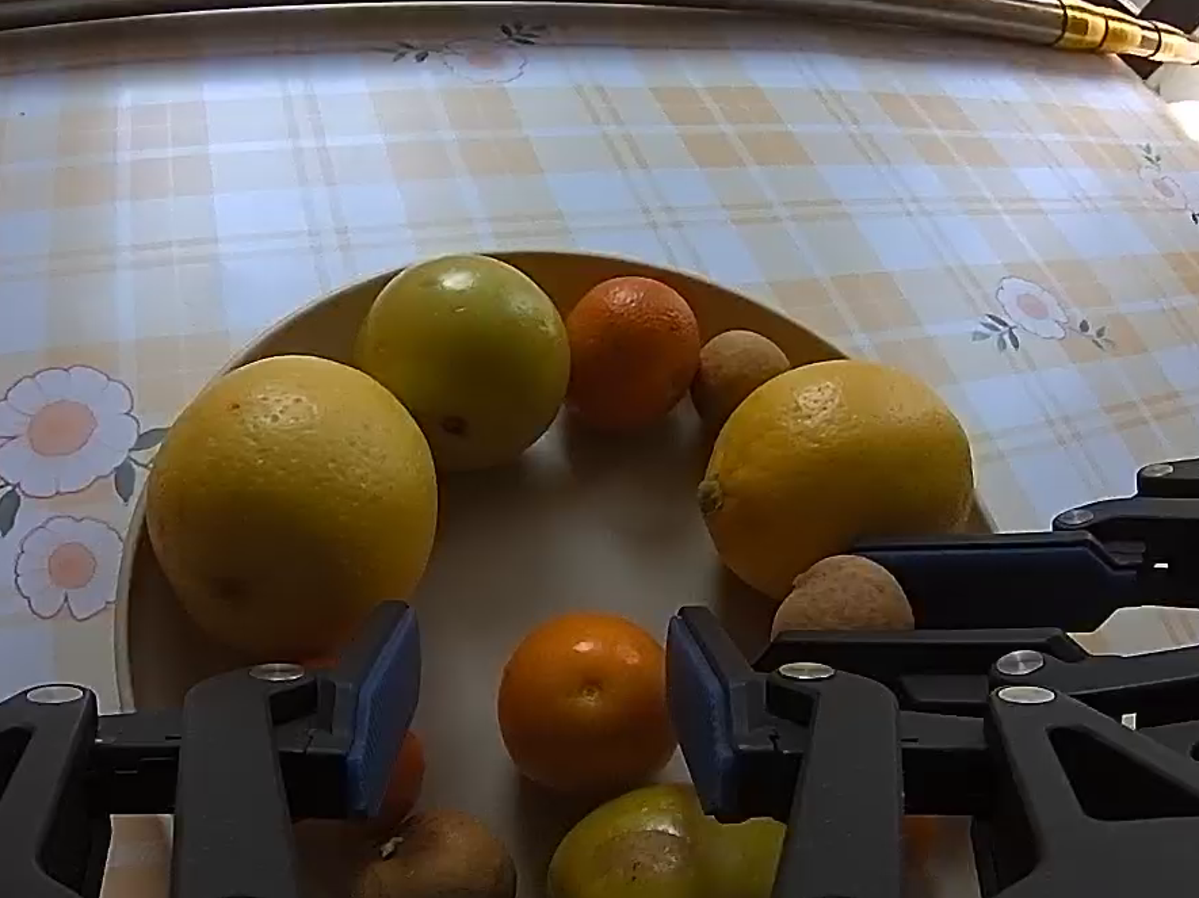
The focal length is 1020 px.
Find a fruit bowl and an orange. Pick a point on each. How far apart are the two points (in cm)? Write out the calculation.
Fruit bowl: at (596, 520), depth: about 23.5 cm
Orange: at (634, 336), depth: about 23.3 cm
Gap across the image: about 4.4 cm
Depth gap = 23.5 - 23.3 = 0.2 cm
Distance = sqrt(gap across the image^2 + depth gap^2) = sqrt(4.4^2 + 0.2^2) = 4.4 cm
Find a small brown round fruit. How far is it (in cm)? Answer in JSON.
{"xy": [844, 593], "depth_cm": 16.9}
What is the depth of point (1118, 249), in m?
0.371
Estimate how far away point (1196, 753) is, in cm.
9.5
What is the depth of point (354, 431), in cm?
17.6
